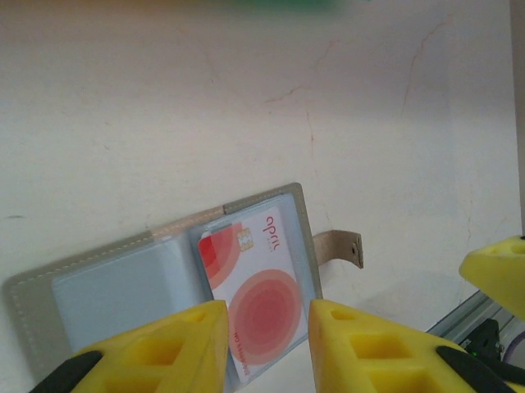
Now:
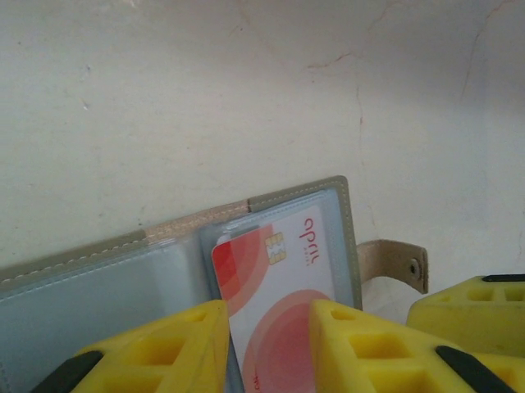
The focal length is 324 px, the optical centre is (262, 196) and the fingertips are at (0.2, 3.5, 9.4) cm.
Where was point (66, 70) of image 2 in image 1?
[92, 125]
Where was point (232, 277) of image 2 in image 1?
[213, 261]
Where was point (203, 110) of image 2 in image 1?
[188, 143]
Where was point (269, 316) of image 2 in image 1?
[243, 289]
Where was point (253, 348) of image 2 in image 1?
[232, 312]
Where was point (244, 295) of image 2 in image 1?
[223, 274]
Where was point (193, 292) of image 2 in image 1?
[186, 274]
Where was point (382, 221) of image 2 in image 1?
[335, 215]
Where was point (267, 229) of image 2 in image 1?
[238, 226]
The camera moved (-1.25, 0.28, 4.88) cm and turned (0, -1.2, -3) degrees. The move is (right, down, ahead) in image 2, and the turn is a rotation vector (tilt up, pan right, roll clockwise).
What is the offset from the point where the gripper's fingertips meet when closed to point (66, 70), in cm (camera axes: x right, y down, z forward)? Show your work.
In image 1: (92, 125)
Lens distortion: small
Corrected for the turn = (92, 125) rotated by (0, 1.2, 3) degrees = (104, 117)
Disparity in y = 117 - 70 = 47 px
Pixels from centre = 117 - 196 = -79 px
Depth = (focal length * move down - pixels from centre * move ahead) / disparity = (324 * 0.28 - (-79) * 4.88) / 47 = (90.72 - (-385.52)) / 47 = 476.24 / 47 = 10.1 cm
Right of the camera = (x - centre x) * depth / focal length = (66 - 262) * 10.1 / 324 = -6.1 cm
Down from the camera = (y - centre y) * depth / focal length = (70 - 196) * 10.1 / 324 = -3.9 cm
Offset = (right, down, depth) - fingertips = (-6.1, -3.9, 10.1) - (0.2, 3.5, 9.4) = (-6.3, -7.4, 0.7) cm
Between the fingers? no
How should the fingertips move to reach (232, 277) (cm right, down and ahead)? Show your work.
In image 1: (213, 261)
Lens distortion: small
Corrected for the turn = (213, 261) rotated by (0, 1.2, 3) degrees = (217, 258)
Disparity in y = 258 - 277 = -19 px
Pixels from centre = 258 - 196 = 62 px
Depth = (focal length * move down - pixels from centre * move ahead) / disparity = (324 * 0.28 - 62 * 4.88) / (-19) = (90.72 - 302.56) / (-19) = -211.84 / (-19) = 11.1 cm
Right of the camera = (x - centre x) * depth / focal length = (232 - 262) * 11.1 / 324 = -1.0 cm
Down from the camera = (y - centre y) * depth / focal length = (277 - 196) * 11.1 / 324 = 2.8 cm
Offset = (right, down, depth) - fingertips = (-1.0, 2.8, 11.1) - (0.2, 3.5, 9.4) = (-1.2, -0.7, 1.7) cm
Between the fingers? no
